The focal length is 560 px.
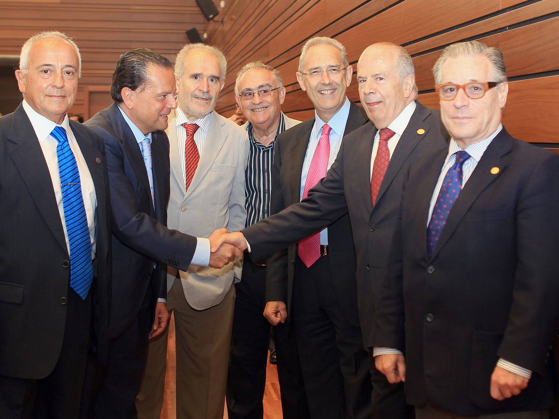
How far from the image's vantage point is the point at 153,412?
283cm

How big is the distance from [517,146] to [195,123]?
177cm

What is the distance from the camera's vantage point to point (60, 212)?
76.3 inches

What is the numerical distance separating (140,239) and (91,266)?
11.2 inches

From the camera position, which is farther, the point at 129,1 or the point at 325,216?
the point at 129,1

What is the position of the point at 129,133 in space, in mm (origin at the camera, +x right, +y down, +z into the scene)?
(-651, -330, 2405)

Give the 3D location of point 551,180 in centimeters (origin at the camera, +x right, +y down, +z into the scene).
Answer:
(69, -7, 140)

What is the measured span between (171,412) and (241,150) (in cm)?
168

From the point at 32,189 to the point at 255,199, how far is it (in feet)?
4.20

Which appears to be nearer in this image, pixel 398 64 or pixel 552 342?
pixel 552 342

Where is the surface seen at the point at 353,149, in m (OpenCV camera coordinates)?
(0.30, -0.24, 2.23)

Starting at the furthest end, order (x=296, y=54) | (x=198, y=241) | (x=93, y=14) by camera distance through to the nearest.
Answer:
(x=93, y=14) > (x=296, y=54) > (x=198, y=241)

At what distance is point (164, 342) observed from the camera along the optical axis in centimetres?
277

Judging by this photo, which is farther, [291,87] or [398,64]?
[291,87]

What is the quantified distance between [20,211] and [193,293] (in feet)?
3.41

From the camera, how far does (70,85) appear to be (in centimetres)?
203

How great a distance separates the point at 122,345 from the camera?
236 cm

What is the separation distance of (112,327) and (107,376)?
289 mm

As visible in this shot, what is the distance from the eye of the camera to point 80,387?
2.07 metres

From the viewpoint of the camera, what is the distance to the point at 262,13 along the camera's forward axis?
567 centimetres

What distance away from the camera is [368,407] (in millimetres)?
2287

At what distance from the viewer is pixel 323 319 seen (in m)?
2.43

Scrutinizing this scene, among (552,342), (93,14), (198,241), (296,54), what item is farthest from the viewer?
(93,14)
